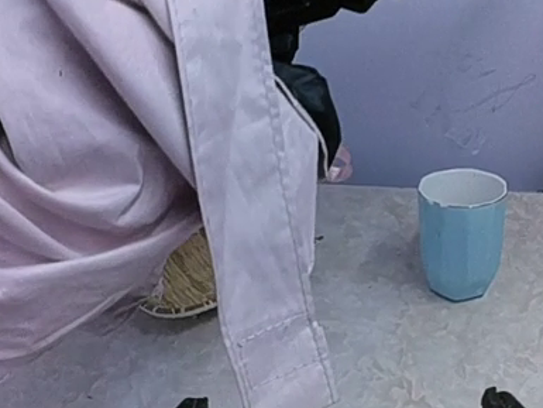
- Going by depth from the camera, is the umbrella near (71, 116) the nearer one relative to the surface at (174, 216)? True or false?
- true
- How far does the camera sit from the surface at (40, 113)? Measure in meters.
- In camera coordinates, the surface at (40, 113) has a depth of 0.100 meters.
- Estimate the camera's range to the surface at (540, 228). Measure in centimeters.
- From where the picture was taken, the surface at (540, 228) is about 53.9 centimeters away.
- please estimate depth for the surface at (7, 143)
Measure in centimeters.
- Along the camera's viewing axis, the surface at (7, 143) is 10.1 centimeters out.
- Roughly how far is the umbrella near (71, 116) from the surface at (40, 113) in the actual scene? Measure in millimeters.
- The vector from the umbrella near (71, 116) to the surface at (40, 113) has a length of 7 millimeters.
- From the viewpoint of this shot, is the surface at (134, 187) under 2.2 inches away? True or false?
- false
